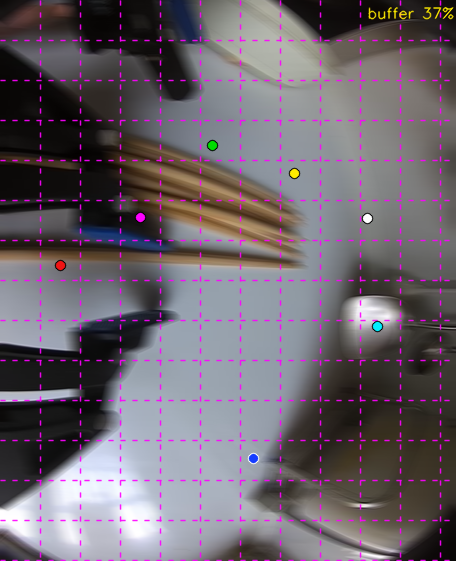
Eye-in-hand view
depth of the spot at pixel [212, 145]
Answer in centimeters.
14.8 centimeters

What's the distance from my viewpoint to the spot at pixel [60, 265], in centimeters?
9.1 centimeters

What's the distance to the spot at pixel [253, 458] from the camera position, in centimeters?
18.5 centimeters

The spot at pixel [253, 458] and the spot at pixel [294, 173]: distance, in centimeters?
31.7 centimeters

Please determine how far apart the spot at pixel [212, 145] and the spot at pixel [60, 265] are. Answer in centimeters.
13.7 centimeters

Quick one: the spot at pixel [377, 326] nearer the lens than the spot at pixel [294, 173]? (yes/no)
no

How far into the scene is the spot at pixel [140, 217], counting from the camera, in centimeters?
9.1 centimeters

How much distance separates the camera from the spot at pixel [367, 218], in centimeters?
31.1 centimeters

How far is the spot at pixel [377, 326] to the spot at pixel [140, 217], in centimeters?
30.6 centimeters

